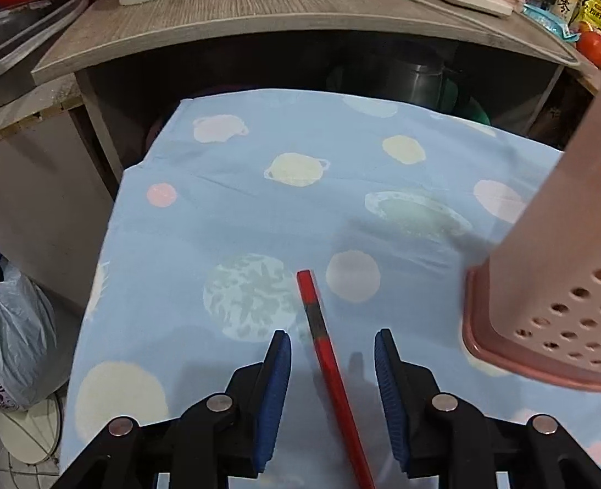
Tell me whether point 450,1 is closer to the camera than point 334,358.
no
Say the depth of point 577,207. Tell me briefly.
The z-distance from the camera to point 577,207 is 3.6 in.
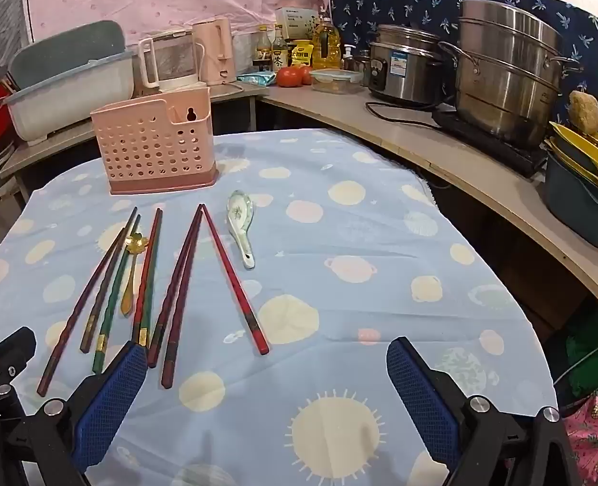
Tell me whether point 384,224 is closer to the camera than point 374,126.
yes
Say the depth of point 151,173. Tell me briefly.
The z-distance from the camera to point 151,173 is 16.1 in.
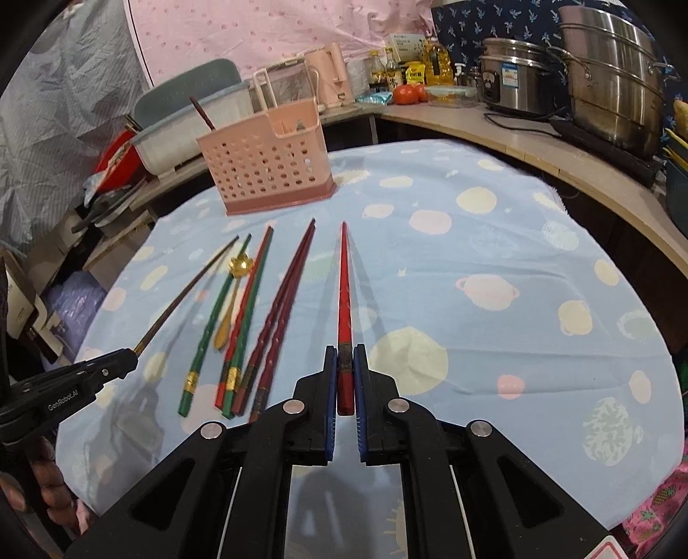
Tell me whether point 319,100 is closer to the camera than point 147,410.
no
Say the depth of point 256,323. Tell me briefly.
The z-distance from the camera to point 256,323 is 8.6 in.
